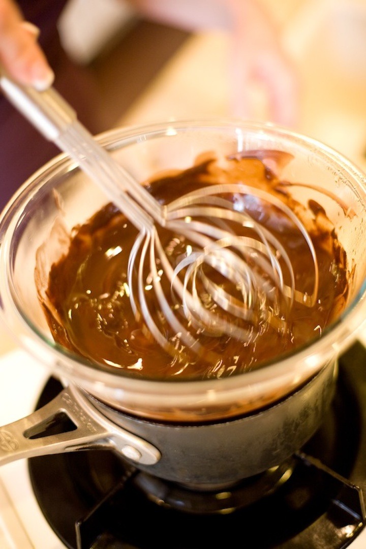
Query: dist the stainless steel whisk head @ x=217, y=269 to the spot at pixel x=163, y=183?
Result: About 6.7 centimeters
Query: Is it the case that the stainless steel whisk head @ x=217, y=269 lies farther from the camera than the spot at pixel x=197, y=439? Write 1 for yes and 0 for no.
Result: 1
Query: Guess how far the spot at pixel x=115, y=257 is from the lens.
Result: About 45.9 centimeters
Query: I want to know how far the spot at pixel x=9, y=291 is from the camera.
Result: About 38.2 centimeters
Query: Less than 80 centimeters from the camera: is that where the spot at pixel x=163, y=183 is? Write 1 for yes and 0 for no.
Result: 1
